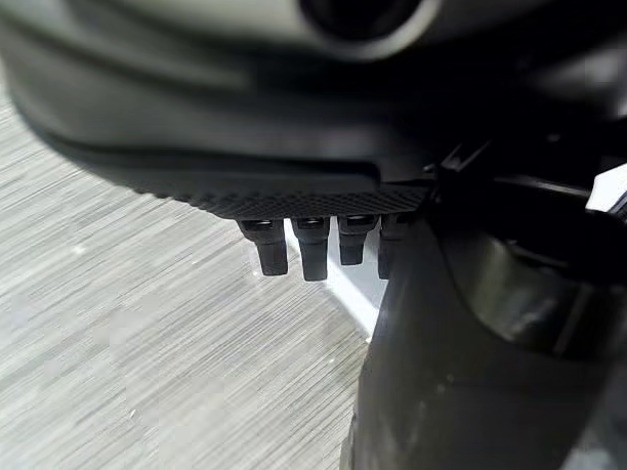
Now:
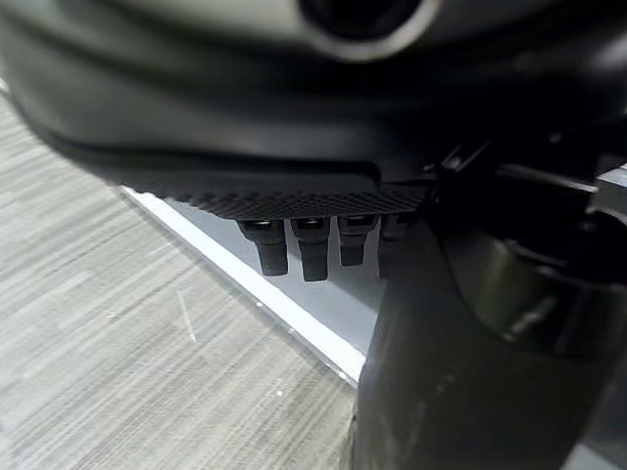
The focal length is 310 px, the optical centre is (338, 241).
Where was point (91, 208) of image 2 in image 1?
hidden
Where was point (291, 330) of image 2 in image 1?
[346, 307]
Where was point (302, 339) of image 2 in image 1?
[356, 318]
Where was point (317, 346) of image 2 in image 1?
[368, 328]
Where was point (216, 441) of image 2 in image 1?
[275, 392]
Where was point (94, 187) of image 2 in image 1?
hidden
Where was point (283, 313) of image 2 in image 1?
[341, 290]
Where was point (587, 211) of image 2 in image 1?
on the gripper
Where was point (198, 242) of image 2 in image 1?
hidden
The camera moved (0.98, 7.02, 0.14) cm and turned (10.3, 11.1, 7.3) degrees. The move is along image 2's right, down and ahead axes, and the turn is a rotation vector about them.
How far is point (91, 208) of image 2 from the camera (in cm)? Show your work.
Match in image 1: hidden, so can't triangulate
Depth by eye: about 70.4 cm
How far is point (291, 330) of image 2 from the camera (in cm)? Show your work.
Match in image 1: (346, 307)
Lens distortion: small
With the camera's turn undone = (346, 307) rotated by (-10.3, -11.1, -7.3) degrees = (297, 372)
Shift in y = 372 - 330 = 42 px
Pixels from centre = 372 - 241 = 131 px
Depth = (focal length * move down - pixels from centre * move ahead) / shift = (310 * 7.02 - 131 * 0.14) / 42 = (2176.2 - 18.34) / 42 = 2157.86 / 42 = 51.4 cm
